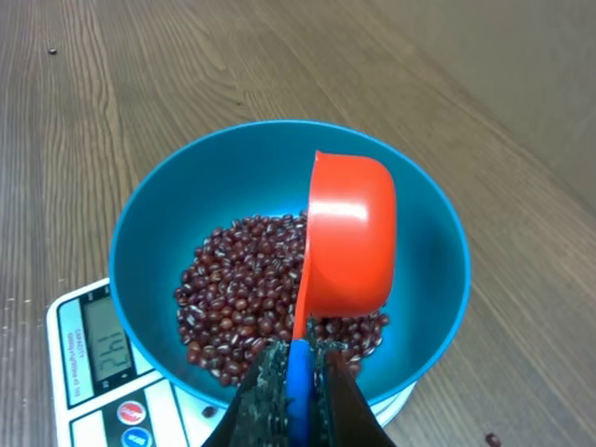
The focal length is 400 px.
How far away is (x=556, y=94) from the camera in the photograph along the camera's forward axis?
361mm

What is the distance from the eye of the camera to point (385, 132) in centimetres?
40.9

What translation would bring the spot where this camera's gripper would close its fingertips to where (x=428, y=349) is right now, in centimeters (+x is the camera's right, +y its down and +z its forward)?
(5.3, 1.9, 7.5)

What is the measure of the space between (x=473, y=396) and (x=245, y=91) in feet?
1.173

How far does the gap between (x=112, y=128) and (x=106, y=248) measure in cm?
14.1

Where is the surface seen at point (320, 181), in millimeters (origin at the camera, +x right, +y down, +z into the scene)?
(8, -14, 139)

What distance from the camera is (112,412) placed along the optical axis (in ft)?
0.718

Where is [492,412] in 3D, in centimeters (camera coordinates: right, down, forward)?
(12.0, 11.7, 24.5)

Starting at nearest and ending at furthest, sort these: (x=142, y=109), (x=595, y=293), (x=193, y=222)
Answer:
(x=193, y=222) → (x=595, y=293) → (x=142, y=109)

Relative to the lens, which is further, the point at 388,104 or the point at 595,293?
the point at 388,104

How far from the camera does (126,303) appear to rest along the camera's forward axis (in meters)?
0.172

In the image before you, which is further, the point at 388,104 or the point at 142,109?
the point at 388,104

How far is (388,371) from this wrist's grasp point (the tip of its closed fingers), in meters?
0.114

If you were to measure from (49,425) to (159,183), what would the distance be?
0.150 m

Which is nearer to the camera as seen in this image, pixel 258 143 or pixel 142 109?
pixel 258 143

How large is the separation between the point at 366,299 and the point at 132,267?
116 mm

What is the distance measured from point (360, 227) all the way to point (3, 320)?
0.257 m

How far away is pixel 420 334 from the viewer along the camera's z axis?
0.196m

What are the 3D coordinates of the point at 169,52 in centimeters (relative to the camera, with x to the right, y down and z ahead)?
(-15.1, -20.1, 47.7)

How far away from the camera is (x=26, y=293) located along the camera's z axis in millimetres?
278

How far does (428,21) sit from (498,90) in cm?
13.9

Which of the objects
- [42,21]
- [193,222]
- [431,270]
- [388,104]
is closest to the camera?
[431,270]

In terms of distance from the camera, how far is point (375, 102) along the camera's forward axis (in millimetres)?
441

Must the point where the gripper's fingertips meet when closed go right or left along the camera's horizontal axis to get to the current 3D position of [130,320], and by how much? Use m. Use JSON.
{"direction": "left", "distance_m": 0.070}

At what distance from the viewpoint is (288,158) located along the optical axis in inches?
10.08

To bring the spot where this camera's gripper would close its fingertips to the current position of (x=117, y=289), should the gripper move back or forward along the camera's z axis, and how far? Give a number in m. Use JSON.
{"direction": "forward", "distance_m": 0.075}

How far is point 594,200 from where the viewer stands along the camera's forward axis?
355 mm
